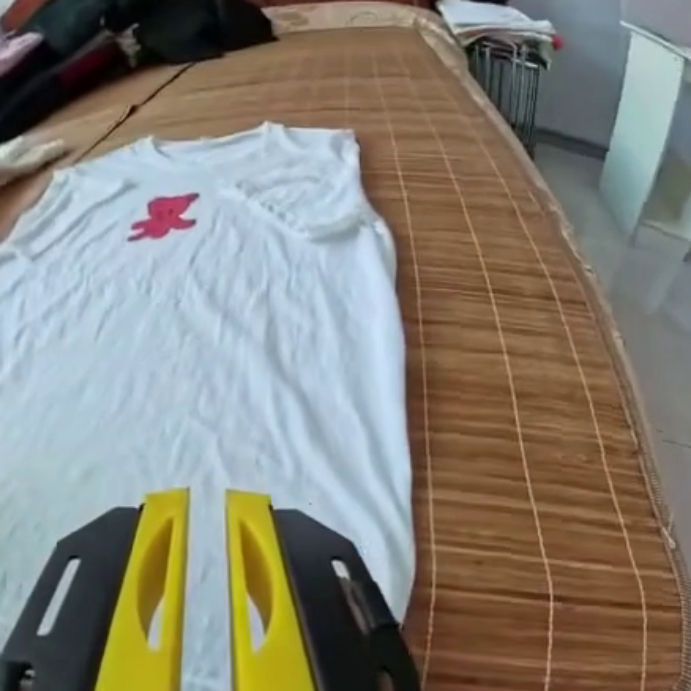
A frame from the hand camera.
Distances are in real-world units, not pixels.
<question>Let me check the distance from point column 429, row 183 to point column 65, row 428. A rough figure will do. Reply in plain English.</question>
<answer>As the crow flies, point column 429, row 183 to point column 65, row 428 is 485 mm.</answer>
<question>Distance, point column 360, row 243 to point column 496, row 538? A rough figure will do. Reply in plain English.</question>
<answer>A string stretched from point column 360, row 243 to point column 496, row 538 would measure 292 mm.</answer>
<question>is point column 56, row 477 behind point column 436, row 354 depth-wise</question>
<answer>No.</answer>
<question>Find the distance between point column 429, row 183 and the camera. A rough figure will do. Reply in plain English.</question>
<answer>The depth of point column 429, row 183 is 554 mm.</answer>
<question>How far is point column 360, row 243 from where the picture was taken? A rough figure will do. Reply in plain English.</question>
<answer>The range from the camera to point column 360, row 243 is 434 mm.</answer>
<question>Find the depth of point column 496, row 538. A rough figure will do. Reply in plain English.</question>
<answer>Seen from the camera, point column 496, row 538 lies at a depth of 229 mm.</answer>
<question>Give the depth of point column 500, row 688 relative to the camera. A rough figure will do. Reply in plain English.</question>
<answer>The range from the camera to point column 500, row 688 is 167 mm.</answer>
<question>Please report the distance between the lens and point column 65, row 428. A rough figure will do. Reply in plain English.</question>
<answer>The distance between the lens and point column 65, row 428 is 274 mm.</answer>
